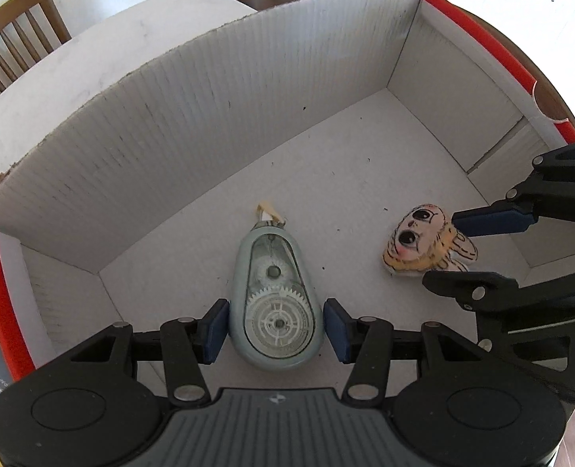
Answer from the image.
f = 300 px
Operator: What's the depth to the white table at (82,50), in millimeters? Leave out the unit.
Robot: 257
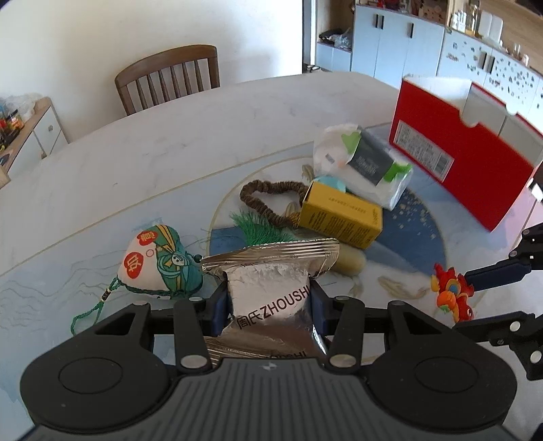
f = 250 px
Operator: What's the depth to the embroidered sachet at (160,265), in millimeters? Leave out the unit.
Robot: 167
